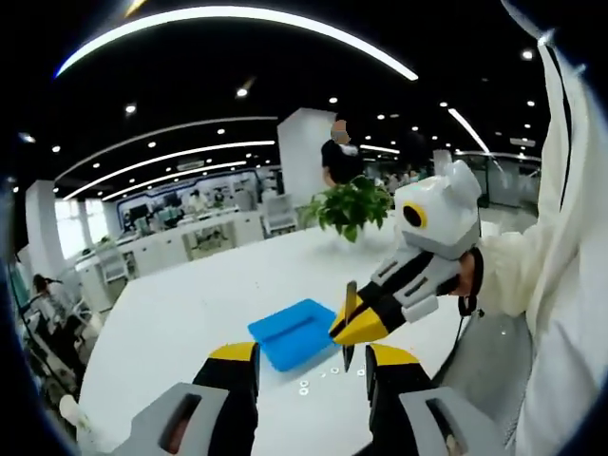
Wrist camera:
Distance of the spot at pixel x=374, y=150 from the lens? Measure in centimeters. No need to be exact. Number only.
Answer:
500
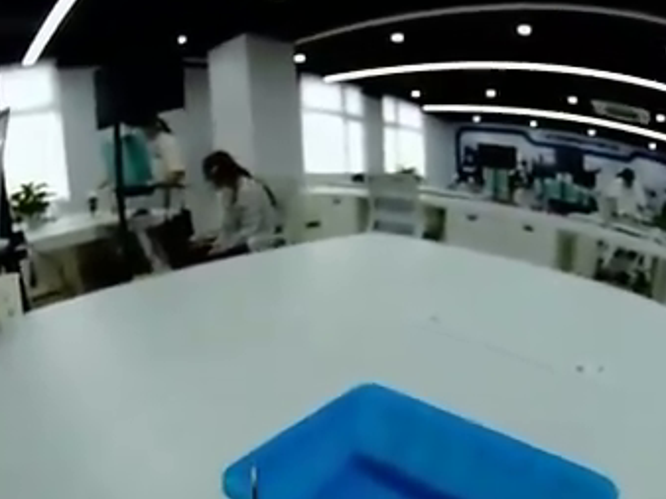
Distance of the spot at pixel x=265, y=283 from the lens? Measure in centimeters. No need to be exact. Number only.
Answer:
66
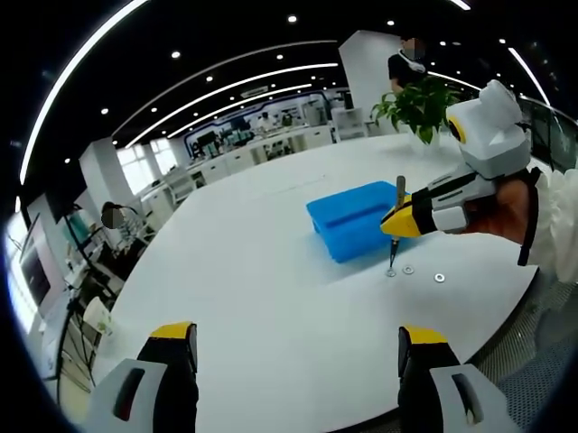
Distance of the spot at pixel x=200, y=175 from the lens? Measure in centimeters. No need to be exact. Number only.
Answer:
260
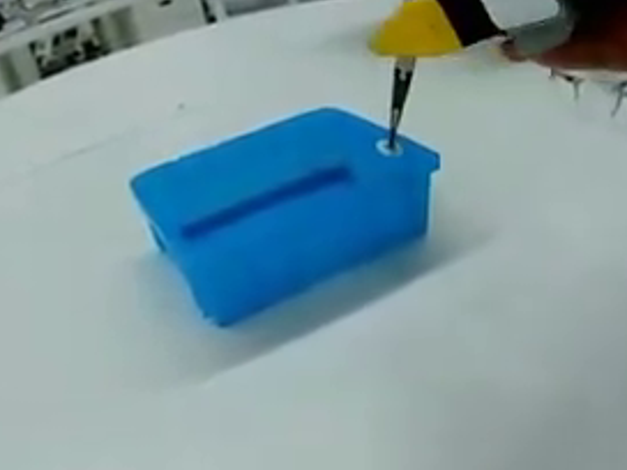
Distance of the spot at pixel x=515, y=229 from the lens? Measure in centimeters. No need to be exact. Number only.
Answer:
31
